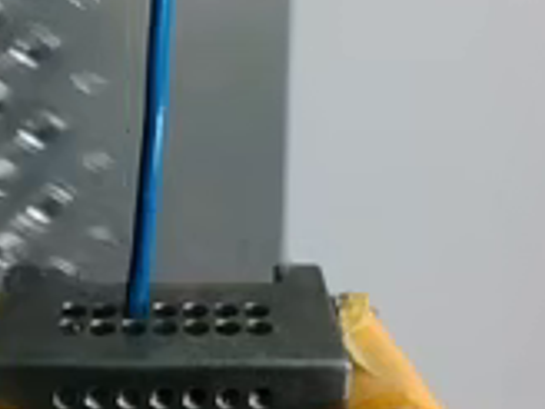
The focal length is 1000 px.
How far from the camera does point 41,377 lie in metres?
0.108

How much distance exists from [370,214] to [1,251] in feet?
0.408

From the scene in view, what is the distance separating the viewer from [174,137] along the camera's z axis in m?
0.242

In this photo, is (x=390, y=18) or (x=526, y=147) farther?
(x=526, y=147)

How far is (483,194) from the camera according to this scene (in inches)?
13.00

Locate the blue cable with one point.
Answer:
(154, 24)

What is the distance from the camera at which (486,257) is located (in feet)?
1.124

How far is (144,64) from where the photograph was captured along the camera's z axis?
23.1 cm

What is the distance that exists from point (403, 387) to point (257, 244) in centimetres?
14.6

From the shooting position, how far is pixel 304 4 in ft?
0.933

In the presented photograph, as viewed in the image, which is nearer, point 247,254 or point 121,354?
point 121,354

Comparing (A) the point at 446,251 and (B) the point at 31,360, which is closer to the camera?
(B) the point at 31,360

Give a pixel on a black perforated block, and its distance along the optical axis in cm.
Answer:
(164, 344), 11.3 cm

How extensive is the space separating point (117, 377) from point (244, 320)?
0.017 m

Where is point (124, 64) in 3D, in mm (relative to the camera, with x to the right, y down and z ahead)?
(-34, -32, 229)

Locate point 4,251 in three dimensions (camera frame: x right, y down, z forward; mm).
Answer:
(-65, 11, 239)

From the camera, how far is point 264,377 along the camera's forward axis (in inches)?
4.38

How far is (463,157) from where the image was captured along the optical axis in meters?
0.321

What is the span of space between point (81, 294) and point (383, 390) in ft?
0.124
